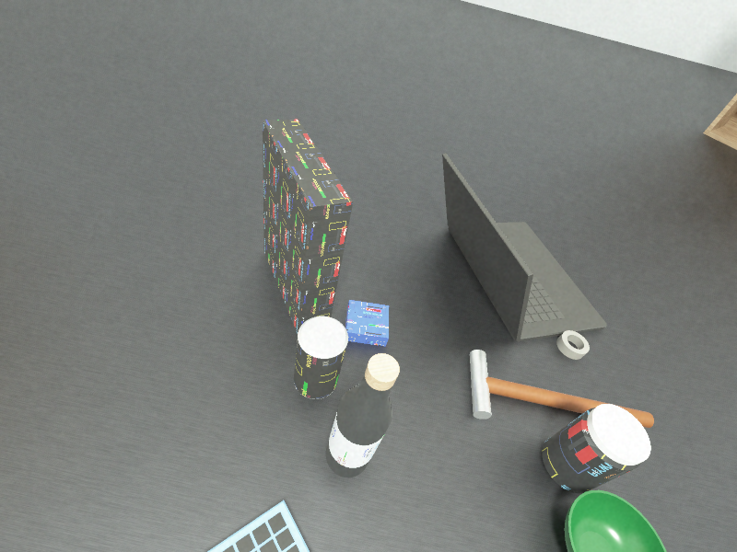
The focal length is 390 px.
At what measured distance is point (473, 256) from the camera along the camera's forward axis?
0.795m

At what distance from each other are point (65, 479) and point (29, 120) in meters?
0.869

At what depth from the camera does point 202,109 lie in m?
1.085

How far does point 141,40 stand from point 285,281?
1248 mm

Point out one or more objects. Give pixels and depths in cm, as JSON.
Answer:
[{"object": "bottle", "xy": [362, 418], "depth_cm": 39.7}, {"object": "jar", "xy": [595, 448], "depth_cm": 47.9}, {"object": "box", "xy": [302, 220], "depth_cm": 48.8}]

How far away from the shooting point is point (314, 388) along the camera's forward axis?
54.3cm

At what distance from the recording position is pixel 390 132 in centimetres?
120.6

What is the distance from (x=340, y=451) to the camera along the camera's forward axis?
1.494ft

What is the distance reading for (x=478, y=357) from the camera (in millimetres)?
646

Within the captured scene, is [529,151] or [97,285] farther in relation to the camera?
[529,151]

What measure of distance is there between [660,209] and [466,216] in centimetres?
83.6

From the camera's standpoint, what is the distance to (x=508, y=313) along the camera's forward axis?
70.2cm

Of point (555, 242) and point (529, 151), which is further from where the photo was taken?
point (529, 151)

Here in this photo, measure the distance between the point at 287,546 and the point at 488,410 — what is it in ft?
1.065

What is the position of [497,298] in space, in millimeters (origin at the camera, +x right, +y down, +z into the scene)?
(244, 43, 736)

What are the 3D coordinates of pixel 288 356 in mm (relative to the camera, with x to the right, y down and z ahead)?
(-125, 127, 611)

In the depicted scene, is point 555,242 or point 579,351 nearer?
point 579,351

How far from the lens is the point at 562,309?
0.783 meters
